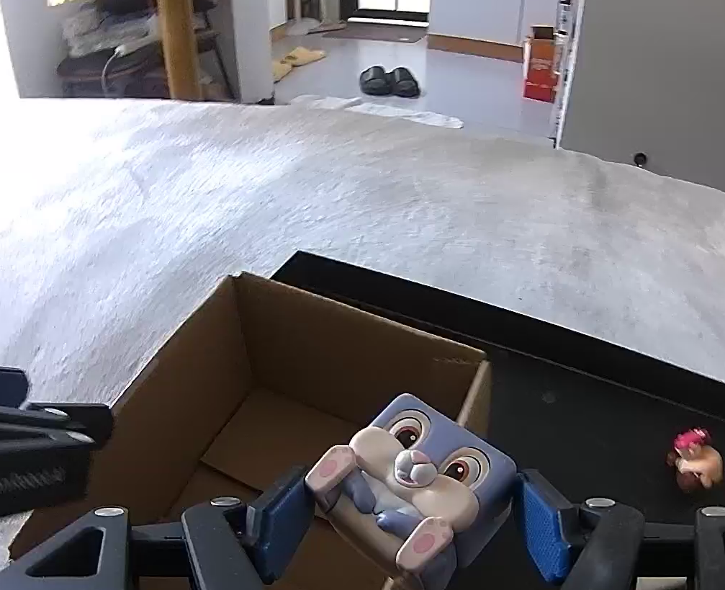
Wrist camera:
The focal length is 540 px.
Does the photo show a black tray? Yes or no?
yes
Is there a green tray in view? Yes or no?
no
